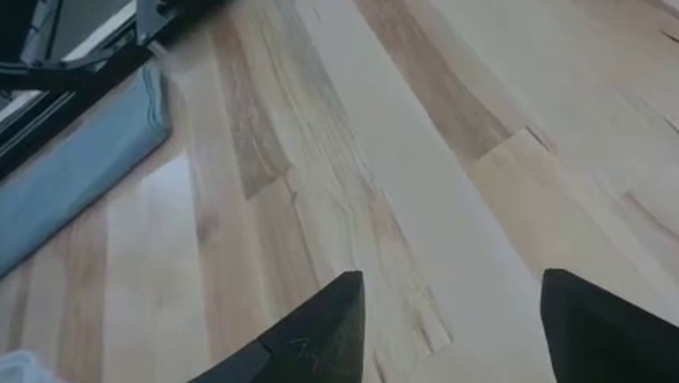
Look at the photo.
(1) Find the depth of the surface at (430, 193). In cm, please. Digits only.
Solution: 28
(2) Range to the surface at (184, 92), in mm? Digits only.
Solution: 497
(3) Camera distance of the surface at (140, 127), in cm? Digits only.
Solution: 47
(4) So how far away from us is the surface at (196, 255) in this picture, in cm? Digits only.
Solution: 36
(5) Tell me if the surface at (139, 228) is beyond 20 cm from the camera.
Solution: Yep.
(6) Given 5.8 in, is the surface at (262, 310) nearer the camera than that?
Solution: Nope.
